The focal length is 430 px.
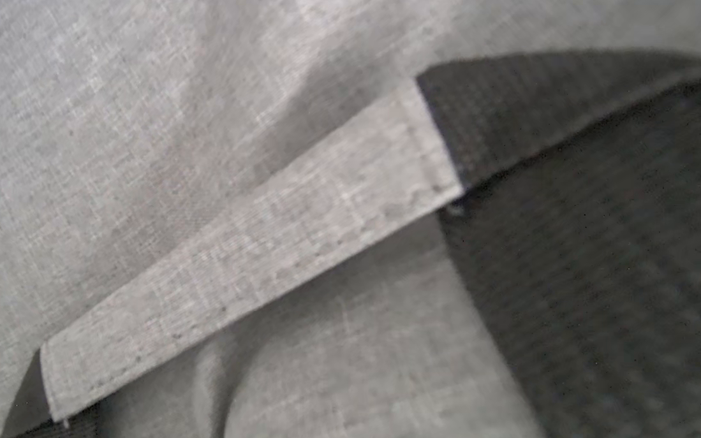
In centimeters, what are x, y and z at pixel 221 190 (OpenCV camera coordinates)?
(-2.7, -0.6, 8.5)

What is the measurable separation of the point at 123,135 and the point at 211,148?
24 mm

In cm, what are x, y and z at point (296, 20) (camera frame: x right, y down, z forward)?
(-1.1, -3.5, 8.3)

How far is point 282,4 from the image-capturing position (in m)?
0.084

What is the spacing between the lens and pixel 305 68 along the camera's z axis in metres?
0.082

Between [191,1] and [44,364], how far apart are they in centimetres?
8.1

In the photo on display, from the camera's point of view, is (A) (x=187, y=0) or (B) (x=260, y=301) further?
(A) (x=187, y=0)

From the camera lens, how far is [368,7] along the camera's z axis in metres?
0.082

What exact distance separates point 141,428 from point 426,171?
76 millimetres

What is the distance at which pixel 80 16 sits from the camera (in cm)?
9.5

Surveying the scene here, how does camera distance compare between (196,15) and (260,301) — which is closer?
(260,301)

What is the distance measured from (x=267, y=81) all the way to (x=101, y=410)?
2.98 inches

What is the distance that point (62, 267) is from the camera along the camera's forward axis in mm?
90

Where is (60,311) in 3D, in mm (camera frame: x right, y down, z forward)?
(-70, 21, 90)

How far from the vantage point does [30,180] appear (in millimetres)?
92

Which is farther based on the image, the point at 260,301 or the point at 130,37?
the point at 130,37

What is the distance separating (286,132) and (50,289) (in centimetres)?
6.8

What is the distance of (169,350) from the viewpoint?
0.242ft

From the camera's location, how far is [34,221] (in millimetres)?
91

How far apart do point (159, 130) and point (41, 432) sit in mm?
70

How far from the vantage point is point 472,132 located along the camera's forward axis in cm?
6.9
